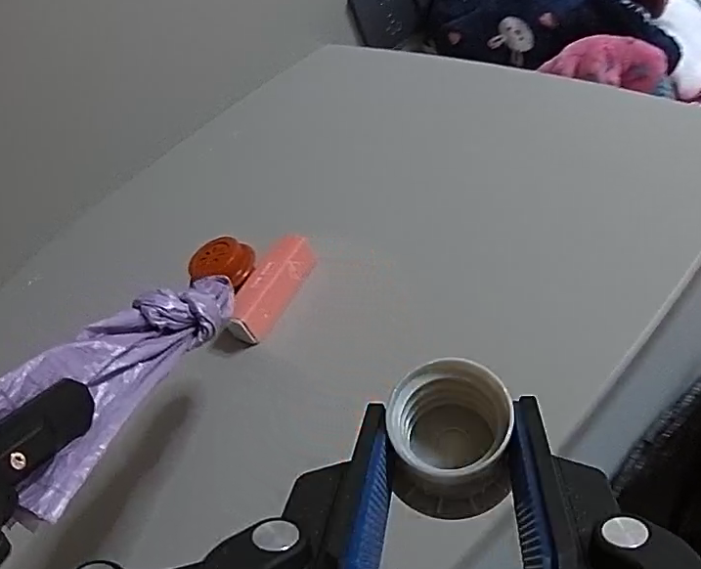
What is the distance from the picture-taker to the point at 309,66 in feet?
2.021

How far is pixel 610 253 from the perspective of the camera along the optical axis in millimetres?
280

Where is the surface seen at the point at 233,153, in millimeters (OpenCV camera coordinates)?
(-108, -116, 528)

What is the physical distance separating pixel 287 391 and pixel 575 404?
14.1 centimetres

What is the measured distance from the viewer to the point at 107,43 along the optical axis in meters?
0.511

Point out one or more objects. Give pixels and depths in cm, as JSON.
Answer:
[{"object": "grey bottle cap", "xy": [451, 427], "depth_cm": 11.4}]

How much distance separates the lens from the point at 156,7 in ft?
1.719

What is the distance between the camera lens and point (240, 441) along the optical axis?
288mm

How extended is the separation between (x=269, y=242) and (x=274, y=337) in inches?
3.47

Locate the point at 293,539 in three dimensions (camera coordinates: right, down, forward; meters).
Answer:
(-0.009, 0.036, 0.080)

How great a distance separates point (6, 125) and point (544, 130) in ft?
1.539

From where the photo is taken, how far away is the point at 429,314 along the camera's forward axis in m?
0.299

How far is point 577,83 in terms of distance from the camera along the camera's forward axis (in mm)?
402

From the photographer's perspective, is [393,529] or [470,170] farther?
[470,170]

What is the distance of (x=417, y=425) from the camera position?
0.376 feet

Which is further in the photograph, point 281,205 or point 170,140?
point 170,140

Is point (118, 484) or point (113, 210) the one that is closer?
point (118, 484)

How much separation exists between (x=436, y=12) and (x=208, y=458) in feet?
1.908
